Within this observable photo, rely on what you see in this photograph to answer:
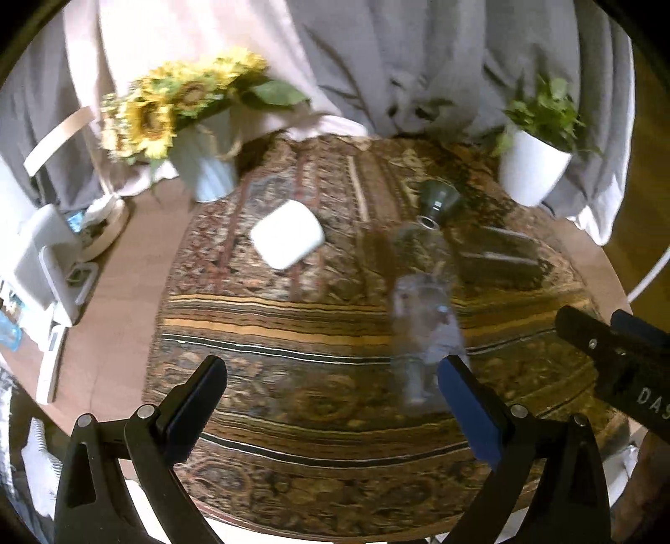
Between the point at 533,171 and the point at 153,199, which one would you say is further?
the point at 153,199

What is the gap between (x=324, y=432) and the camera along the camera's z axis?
20.9cm

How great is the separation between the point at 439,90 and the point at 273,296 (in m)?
0.444

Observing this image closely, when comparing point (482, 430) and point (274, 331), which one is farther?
point (274, 331)

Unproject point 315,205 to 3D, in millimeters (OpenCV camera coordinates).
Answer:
(-26, -124, 392)

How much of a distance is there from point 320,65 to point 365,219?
352 millimetres

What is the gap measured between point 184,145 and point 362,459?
46.2 cm

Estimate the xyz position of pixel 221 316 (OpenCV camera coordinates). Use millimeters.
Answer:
(-130, 39, 284)

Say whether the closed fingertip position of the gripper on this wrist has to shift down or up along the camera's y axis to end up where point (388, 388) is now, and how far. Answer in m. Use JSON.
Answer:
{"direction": "down", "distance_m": 0.067}

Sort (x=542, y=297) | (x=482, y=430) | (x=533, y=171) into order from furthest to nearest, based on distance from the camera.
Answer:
(x=533, y=171), (x=542, y=297), (x=482, y=430)

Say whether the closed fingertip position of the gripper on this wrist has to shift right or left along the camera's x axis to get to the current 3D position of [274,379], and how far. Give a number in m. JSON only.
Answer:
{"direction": "left", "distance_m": 0.057}

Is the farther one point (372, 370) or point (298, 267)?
point (298, 267)

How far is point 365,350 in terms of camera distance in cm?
25.5

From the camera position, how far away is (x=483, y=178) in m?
0.429

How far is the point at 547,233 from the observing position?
13.58 inches

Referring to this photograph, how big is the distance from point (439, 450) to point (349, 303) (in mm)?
185

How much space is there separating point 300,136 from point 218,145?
0.218 metres

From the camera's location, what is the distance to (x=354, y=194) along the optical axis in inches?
15.93

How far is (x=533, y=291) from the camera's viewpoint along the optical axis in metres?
0.281

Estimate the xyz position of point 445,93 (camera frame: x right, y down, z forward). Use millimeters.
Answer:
(199, -334, 327)

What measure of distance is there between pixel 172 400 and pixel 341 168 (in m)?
0.474

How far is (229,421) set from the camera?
214mm

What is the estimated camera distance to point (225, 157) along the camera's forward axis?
14.22 inches

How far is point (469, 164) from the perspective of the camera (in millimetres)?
452

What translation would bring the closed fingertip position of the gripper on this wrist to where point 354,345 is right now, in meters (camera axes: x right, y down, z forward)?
(0.024, 0.028, 0.128)

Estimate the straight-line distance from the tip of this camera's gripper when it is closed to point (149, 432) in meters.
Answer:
0.095

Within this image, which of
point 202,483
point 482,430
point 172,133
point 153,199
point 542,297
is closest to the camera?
point 482,430
